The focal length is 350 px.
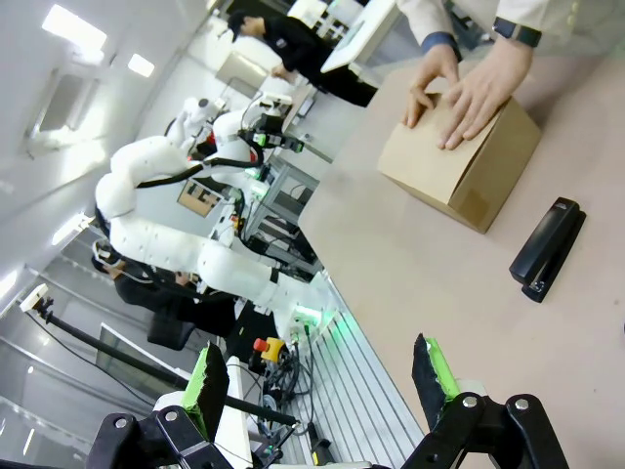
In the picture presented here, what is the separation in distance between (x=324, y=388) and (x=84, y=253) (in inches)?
176.20

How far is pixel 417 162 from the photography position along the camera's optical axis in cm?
52.7

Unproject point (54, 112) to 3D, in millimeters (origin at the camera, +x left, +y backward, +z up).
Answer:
(2074, -2185, 1093)

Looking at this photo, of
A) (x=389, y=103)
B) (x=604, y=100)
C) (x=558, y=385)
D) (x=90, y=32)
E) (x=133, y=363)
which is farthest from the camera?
(x=90, y=32)

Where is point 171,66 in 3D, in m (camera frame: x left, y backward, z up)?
(2.435, -5.288, 3.144)

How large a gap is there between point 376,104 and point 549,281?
2.776 feet

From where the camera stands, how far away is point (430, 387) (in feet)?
0.375

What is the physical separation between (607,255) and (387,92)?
86.8 cm

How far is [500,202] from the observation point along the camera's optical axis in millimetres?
453

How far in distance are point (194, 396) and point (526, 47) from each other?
507 mm

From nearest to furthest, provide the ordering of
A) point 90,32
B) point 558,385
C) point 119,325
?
point 558,385
point 90,32
point 119,325

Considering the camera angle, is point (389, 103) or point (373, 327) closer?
point (373, 327)

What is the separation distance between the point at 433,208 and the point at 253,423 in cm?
90.6

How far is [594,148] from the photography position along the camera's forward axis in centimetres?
33.9

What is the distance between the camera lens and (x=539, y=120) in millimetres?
442

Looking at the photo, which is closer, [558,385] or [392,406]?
[558,385]

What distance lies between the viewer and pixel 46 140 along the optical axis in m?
2.276

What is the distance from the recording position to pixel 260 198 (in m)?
2.407

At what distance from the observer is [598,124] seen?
34.0 centimetres

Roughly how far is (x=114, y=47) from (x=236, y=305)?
8.952ft

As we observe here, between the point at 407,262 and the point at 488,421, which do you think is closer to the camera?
the point at 488,421

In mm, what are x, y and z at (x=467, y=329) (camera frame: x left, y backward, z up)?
(-201, -426, -105)

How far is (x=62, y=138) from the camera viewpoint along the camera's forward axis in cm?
260.8
